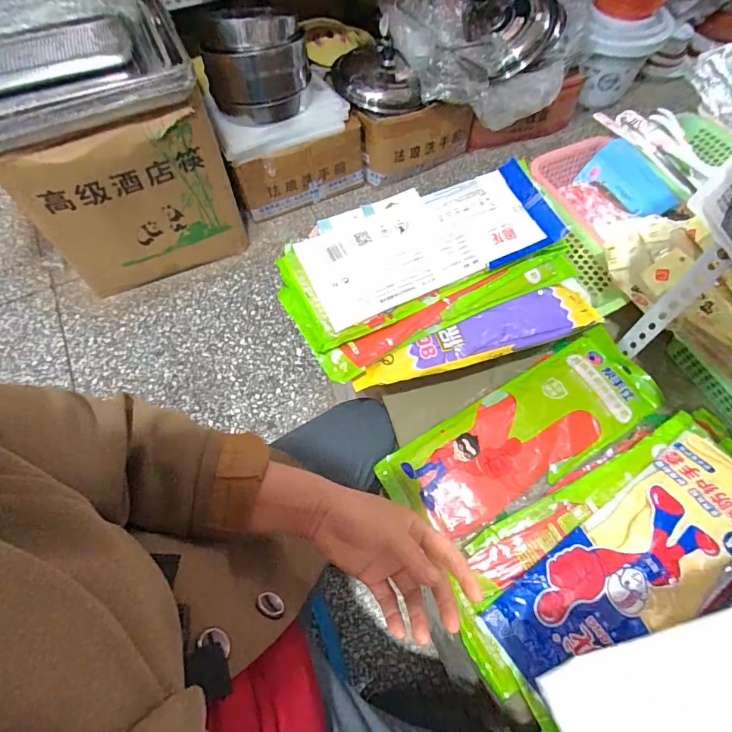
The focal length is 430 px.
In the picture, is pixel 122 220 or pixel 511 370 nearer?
pixel 511 370

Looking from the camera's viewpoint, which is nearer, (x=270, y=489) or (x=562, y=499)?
(x=270, y=489)

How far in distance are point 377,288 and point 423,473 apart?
26.7 centimetres

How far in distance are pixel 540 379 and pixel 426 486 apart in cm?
24.5

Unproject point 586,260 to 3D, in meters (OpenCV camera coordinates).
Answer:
(0.379, -0.181, 0.746)

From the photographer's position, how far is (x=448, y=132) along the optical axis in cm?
149.8

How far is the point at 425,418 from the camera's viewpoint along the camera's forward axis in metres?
0.660

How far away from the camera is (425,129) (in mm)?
1411

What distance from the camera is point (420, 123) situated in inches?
55.12

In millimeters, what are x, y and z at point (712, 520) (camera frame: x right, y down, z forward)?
(422, 189, 529)

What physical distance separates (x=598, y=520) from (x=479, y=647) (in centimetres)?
21.3

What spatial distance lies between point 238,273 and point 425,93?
814mm

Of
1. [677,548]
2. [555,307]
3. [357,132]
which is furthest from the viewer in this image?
[357,132]

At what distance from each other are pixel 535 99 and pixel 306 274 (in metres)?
1.433

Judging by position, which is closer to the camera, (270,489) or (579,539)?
(270,489)

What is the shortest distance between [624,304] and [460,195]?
310 mm

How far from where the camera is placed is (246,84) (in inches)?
47.91

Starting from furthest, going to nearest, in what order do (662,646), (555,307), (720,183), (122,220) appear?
(122,220)
(555,307)
(720,183)
(662,646)

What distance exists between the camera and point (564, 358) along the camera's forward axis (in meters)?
0.698

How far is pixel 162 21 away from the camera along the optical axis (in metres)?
0.986

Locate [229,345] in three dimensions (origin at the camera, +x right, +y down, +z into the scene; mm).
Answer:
(-391, -60, 1250)

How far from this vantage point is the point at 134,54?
2.957 ft

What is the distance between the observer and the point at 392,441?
65.4 cm
